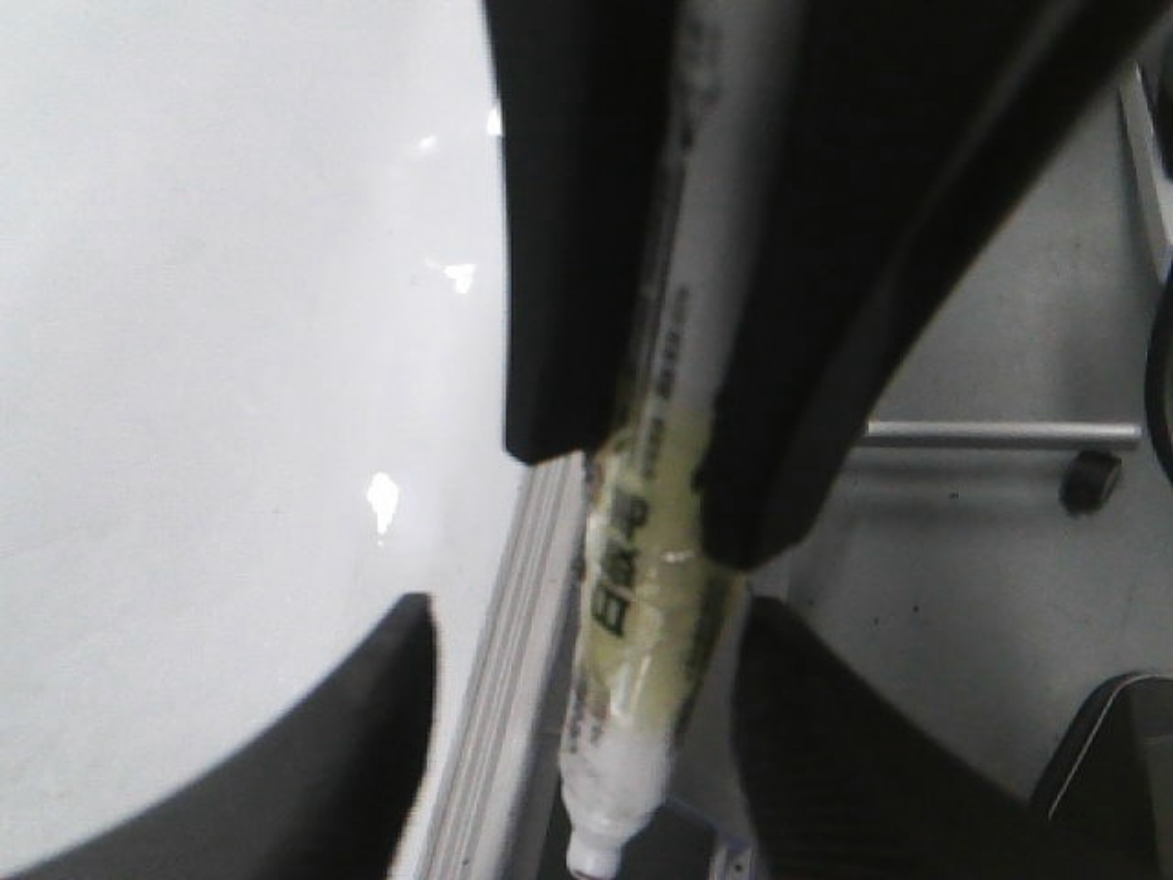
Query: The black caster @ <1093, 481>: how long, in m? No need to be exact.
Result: 0.08 m
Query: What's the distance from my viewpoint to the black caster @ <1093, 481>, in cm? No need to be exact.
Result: 99 cm
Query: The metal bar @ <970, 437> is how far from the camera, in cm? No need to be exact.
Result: 106 cm
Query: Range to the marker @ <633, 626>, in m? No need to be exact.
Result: 0.10 m
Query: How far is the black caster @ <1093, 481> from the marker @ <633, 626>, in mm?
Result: 1042 mm
